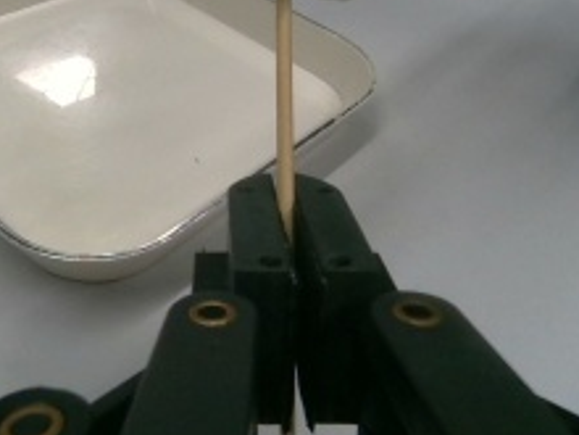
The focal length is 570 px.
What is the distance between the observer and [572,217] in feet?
0.681

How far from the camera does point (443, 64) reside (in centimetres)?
26.5

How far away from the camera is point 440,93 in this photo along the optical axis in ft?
0.812

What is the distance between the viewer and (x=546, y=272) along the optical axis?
0.612 ft

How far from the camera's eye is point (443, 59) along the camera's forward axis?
0.269 metres

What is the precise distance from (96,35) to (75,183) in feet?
0.284

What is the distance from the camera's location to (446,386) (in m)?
0.052

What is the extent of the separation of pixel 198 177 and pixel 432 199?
0.079 meters

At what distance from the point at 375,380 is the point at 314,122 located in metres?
0.158

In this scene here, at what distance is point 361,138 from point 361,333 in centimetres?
15.8

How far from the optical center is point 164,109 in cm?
20.0

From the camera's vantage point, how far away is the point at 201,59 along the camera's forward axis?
0.226 metres

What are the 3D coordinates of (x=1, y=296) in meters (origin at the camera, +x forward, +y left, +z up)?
(0.139, 0.074, -0.020)

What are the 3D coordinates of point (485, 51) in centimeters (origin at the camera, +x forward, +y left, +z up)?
(28.1, -9.2, 7.9)

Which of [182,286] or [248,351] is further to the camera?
[182,286]

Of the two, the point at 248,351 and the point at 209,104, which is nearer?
the point at 248,351

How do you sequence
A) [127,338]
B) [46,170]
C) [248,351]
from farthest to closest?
[46,170]
[127,338]
[248,351]

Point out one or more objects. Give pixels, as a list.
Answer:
- thin wooden skewer [285, 98]
